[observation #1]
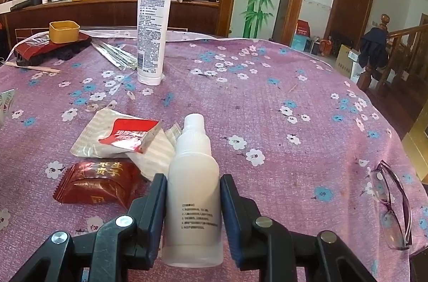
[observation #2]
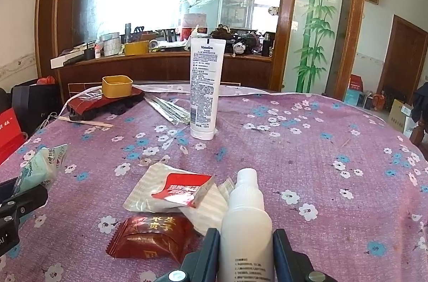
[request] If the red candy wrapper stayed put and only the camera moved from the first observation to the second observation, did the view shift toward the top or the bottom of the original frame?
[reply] the top
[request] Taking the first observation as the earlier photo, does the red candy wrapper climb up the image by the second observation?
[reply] no
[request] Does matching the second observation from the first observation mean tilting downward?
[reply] no
